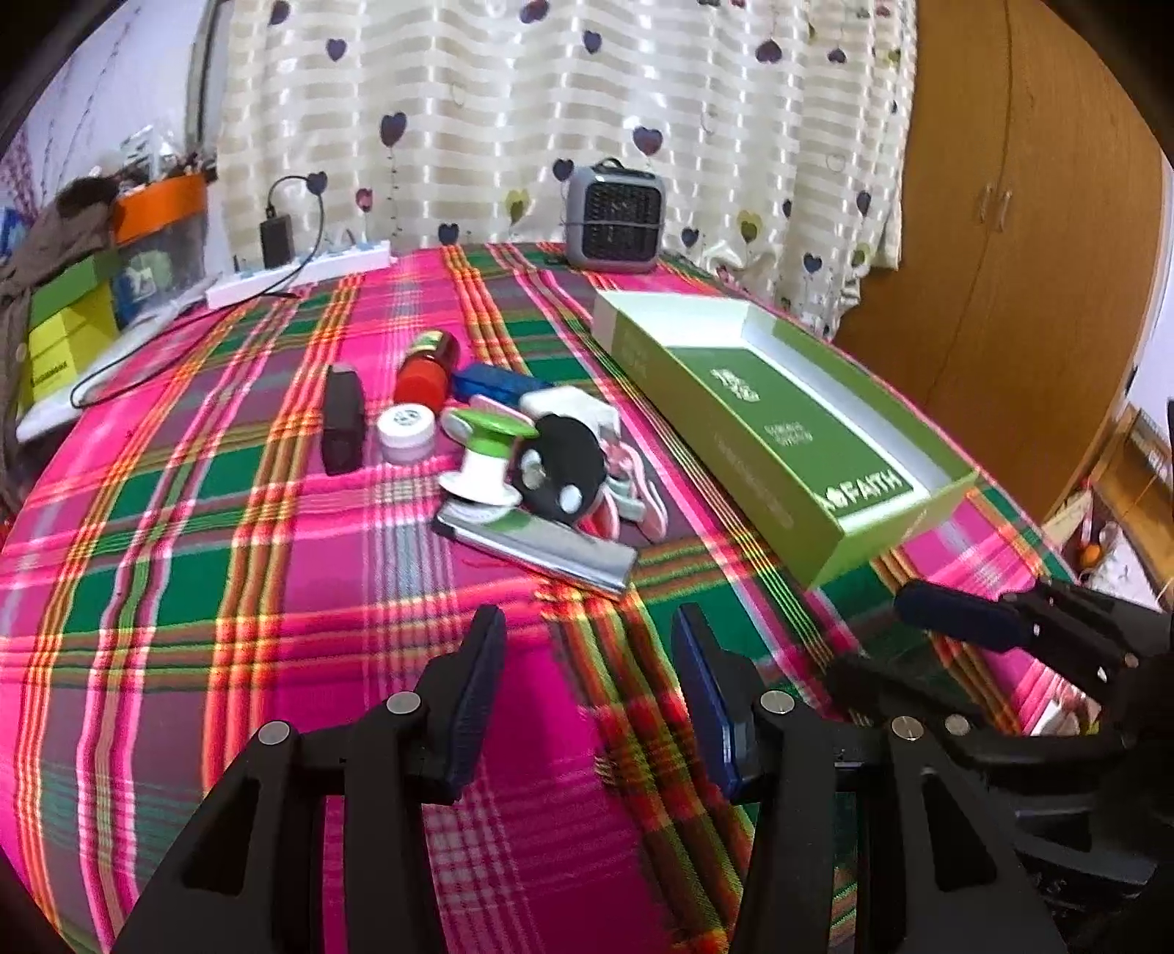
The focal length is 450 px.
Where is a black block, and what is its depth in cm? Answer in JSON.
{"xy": [343, 428], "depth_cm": 17.5}
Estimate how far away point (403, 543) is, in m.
0.164
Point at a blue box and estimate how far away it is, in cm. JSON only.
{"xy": [492, 382], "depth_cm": 22.9}
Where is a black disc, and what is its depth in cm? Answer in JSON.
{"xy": [562, 474], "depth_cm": 17.3}
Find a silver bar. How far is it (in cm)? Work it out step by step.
Pixel: (540, 545)
Edge pixels: (525, 567), (542, 518)
Size in the image = sqrt((542 - 525)**2 + (567 - 518)**2) = 52 px
Real size ~ 1.9 cm
Distance = focal length * real size / size in the image = 450 * 1.9 / 52 = 16.4 cm
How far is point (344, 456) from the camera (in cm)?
18.2
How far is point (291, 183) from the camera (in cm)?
48.7
